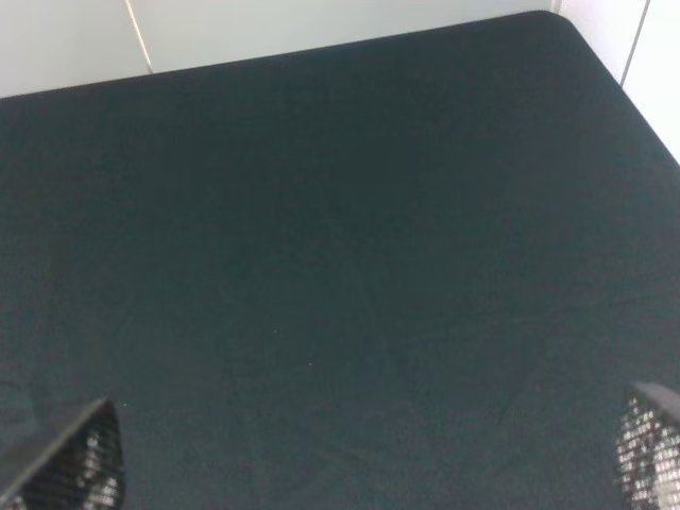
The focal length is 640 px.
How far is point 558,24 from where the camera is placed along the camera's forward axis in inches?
25.97

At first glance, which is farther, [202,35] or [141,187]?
[202,35]

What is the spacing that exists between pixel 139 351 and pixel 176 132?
22.8cm

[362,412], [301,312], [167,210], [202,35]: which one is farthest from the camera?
[202,35]

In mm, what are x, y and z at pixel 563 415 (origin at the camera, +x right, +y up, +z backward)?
(137, -95, -390)

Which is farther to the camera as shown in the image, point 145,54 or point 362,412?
point 145,54

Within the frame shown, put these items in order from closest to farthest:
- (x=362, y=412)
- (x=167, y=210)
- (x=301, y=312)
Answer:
(x=362, y=412) → (x=301, y=312) → (x=167, y=210)

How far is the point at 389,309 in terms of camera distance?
449mm

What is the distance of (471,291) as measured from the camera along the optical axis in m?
0.455

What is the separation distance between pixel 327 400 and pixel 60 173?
31.5 centimetres

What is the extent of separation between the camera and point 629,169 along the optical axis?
0.524 metres

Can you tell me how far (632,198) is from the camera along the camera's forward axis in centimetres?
50.4

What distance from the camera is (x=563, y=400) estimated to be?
15.62 inches

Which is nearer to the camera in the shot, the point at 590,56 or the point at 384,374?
the point at 384,374

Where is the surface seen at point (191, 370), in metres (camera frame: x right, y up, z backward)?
(-0.097, -0.074, -0.429)

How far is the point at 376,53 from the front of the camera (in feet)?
2.116

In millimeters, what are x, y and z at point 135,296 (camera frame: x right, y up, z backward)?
(-148, -28, -472)

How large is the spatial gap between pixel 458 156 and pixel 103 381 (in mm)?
330

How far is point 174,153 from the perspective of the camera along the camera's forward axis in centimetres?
56.6

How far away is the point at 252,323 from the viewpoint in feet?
1.473

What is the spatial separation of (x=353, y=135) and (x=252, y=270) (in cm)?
16.8

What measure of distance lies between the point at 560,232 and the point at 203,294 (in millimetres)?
271

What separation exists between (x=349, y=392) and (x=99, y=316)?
192mm
